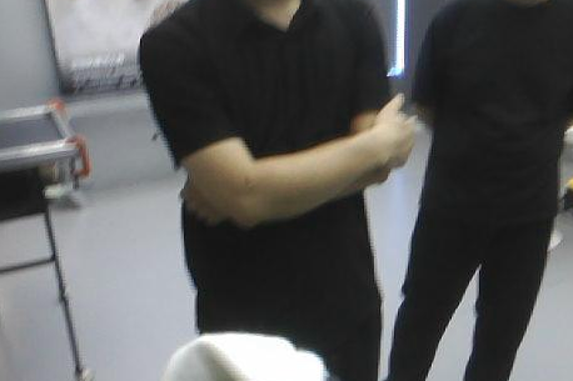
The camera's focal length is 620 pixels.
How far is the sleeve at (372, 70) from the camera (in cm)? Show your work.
Real size ≈ 15.5 cm
Opposite edges: (371, 110), (375, 17)
Size in the image = sqrt((375 - 371)^2 + (110 - 17)^2) = 93 px
Distance from the camera = focal length * real size / size in the image = 620 * 15.5 / 93 = 103.3 cm
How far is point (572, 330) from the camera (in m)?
2.924
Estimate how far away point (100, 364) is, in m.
2.928
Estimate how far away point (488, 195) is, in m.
1.667
